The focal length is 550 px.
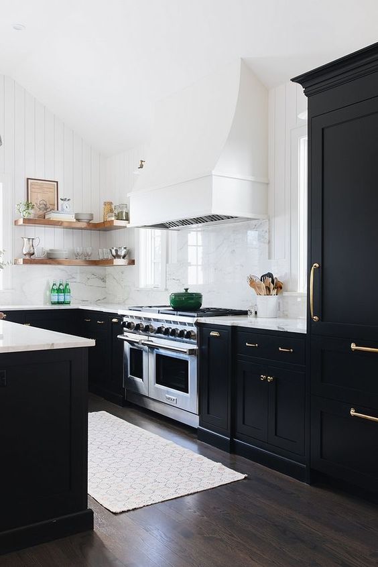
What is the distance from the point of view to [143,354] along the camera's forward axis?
195 inches

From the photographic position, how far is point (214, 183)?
14.2 feet

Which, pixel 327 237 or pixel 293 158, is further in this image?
pixel 293 158

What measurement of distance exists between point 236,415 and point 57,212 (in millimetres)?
3660

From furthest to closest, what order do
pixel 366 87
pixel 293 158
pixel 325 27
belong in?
1. pixel 293 158
2. pixel 325 27
3. pixel 366 87

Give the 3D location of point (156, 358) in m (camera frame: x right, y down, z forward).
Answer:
(-0.28, 0.65, 4.79)

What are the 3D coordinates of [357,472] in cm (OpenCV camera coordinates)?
(92, 102, 300)

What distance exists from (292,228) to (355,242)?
1.38 meters

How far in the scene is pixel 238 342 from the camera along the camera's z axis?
3885mm

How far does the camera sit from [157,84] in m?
5.24

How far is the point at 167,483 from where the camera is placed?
3.31 metres

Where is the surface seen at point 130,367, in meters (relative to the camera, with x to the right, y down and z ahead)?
(-0.55, 0.79, 5.20)

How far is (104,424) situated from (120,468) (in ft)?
3.58

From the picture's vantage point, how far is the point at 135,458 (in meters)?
3.76

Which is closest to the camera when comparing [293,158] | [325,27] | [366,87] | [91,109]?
[366,87]

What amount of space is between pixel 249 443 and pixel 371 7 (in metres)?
2.89

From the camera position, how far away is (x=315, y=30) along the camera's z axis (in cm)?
376

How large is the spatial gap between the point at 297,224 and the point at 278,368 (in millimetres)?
1317

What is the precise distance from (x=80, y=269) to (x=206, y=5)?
3788 mm

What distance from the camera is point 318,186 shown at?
3.24m

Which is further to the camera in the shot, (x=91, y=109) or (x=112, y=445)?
(x=91, y=109)

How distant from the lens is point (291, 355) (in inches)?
136

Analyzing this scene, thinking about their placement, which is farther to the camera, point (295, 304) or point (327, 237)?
point (295, 304)
